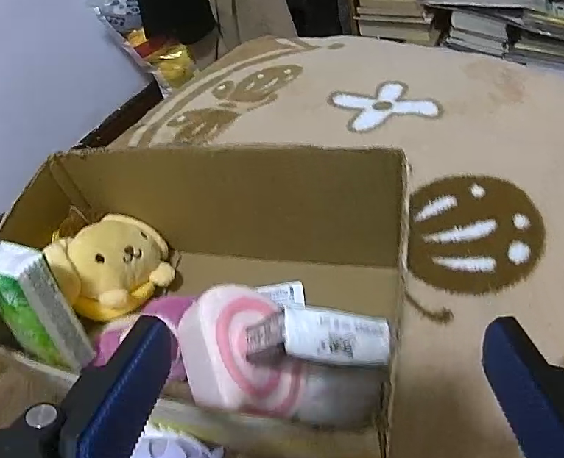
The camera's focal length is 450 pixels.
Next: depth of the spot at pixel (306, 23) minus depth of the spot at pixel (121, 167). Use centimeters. 87.7 centimeters
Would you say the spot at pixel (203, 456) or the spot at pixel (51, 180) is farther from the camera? The spot at pixel (51, 180)
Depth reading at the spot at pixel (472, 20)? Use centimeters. 97.7 centimeters
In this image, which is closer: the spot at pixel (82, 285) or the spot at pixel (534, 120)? The spot at pixel (82, 285)
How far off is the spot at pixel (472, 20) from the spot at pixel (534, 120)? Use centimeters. 75.8 centimeters
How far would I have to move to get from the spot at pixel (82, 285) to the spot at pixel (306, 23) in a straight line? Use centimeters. 109.9 centimeters
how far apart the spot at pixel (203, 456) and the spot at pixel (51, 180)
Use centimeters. 21.1 centimeters
